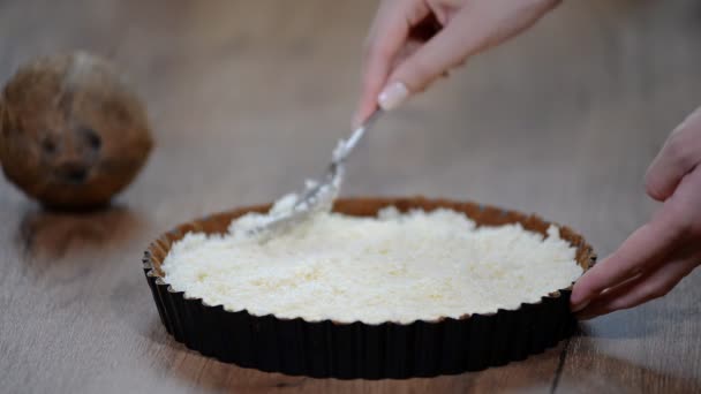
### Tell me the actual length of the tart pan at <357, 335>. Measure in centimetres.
20.4

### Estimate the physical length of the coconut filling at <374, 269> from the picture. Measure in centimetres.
23.0

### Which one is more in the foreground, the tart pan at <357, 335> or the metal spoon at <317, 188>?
tart pan

